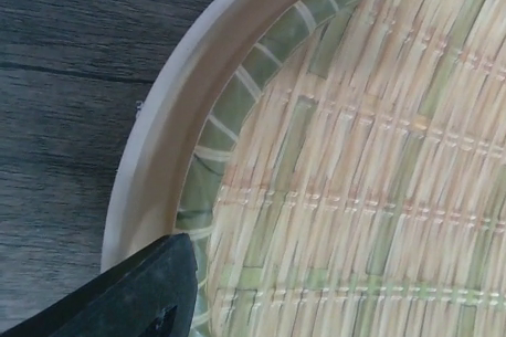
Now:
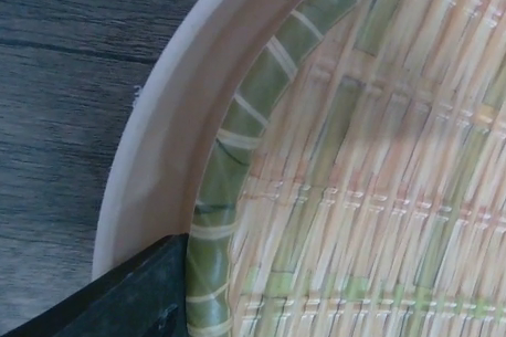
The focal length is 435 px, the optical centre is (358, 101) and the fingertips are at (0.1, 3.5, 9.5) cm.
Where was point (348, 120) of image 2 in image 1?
[305, 134]
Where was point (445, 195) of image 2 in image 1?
[389, 193]
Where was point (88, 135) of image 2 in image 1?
[73, 147]
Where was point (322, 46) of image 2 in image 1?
[281, 72]
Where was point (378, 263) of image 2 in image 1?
[334, 255]
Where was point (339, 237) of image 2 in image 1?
[300, 234]
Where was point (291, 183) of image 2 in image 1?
[257, 190]
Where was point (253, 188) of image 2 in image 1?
[226, 195]
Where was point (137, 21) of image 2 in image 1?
[119, 45]
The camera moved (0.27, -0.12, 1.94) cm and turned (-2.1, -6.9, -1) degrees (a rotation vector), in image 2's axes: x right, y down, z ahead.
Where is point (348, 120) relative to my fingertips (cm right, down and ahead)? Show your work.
Same point in image 1: (305, 134)
Lens distortion: small
With the camera's turn undone = (305, 134) rotated by (2.1, 6.9, 1) degrees = (357, 117)
Disparity in x = 357 - 348 = 9 px, too small to triangulate
Depth ≈ 10.2 cm
Right of the camera = (x - centre x) · depth / focal length = (348 - 358) · 10.2 / 435 = -0.2 cm
Down from the camera = (y - centre y) · depth / focal length = (120 - 101) · 10.2 / 435 = 0.4 cm
Offset = (right, down, depth) - fingertips = (-0.2, 0.4, 10.2) - (0.1, 3.5, 9.5) = (-0.3, -3.1, 0.7) cm
Between the fingers? no
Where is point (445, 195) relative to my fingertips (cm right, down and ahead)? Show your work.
Same point in image 1: (389, 193)
Lens distortion: small
With the camera's turn undone = (389, 193) rotated by (2.1, 6.9, 1) degrees = (440, 179)
Disparity in y = 179 - 195 = -16 px
Pixels from centre = 179 - 101 = 78 px
Depth = (focal length · move down - pixels from centre · move ahead) / disparity = (435 · (-0.12) - 78 · 1.94) / (-16) = (-52.2 - 151.32) / (-16) = -203.52 / (-16) = 12.7 cm
Right of the camera = (x - centre x) · depth / focal length = (445 - 358) · 12.7 / 435 = 2.5 cm
Down from the camera = (y - centre y) · depth / focal length = (195 - 101) · 12.7 / 435 = 2.7 cm
Offset = (right, down, depth) - fingertips = (2.5, 2.7, 12.7) - (0.1, 3.5, 9.5) = (2.4, -0.8, 3.2) cm
Between the fingers? no
